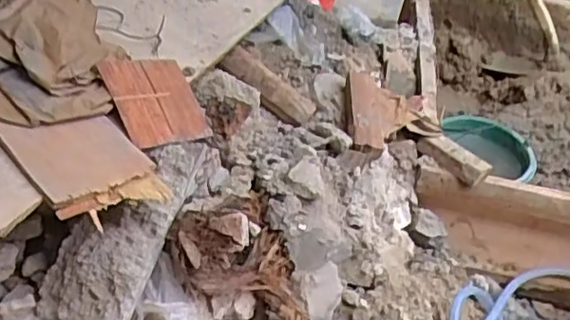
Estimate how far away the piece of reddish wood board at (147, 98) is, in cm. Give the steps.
Edge pixels: (97, 64), (210, 135)
Actual size ≈ 20.9 cm
Size in the image = √((210 − 97)² + (135 − 64)²) = 133 px
Focal length ≈ 630 px
Distance from the camera = focal length × actual size ÷ size in the image = 630 × 20.9 ÷ 133 = 99.0 cm
